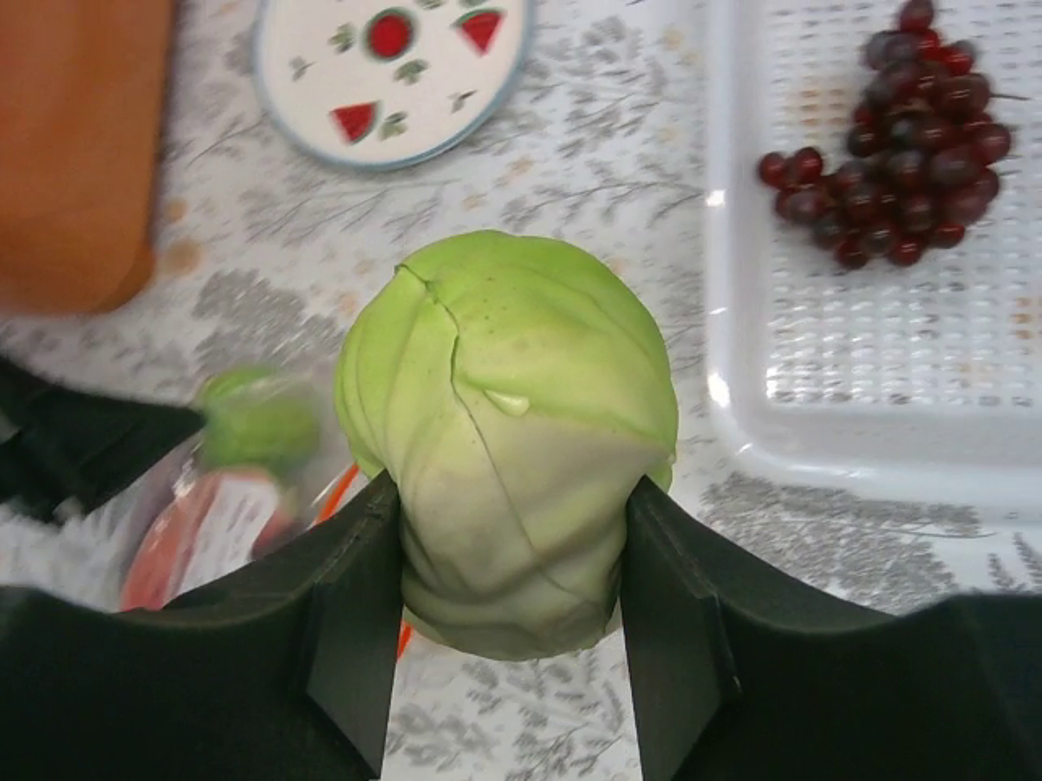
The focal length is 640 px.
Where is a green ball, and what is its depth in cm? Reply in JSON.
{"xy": [262, 415], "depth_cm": 38.3}
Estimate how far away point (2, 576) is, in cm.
47.6
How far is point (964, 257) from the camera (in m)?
0.37
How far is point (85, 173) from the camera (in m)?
0.40
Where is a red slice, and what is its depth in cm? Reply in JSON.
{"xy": [355, 121], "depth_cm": 45.1}
